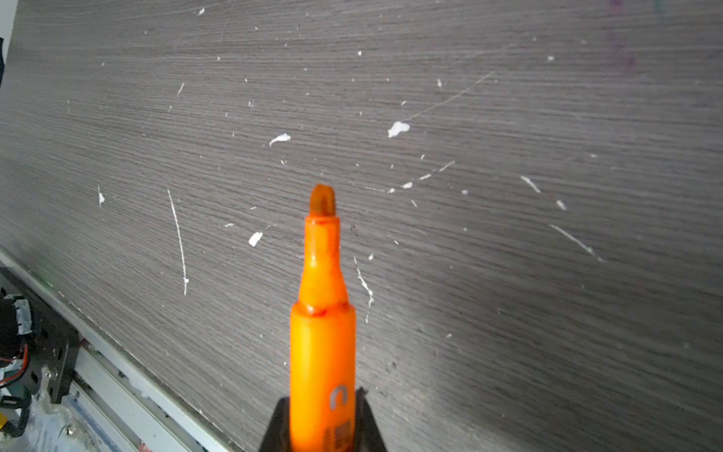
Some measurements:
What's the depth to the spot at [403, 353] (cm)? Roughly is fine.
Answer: Roughly 16 cm from the viewpoint.
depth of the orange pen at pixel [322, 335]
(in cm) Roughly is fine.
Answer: Roughly 7 cm.
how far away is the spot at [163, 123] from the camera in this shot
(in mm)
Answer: 252 mm or so.
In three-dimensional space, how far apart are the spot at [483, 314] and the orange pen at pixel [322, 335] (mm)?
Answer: It's about 103 mm.
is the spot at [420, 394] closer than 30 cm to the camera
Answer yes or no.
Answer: yes
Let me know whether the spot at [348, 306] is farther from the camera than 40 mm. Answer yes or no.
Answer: yes
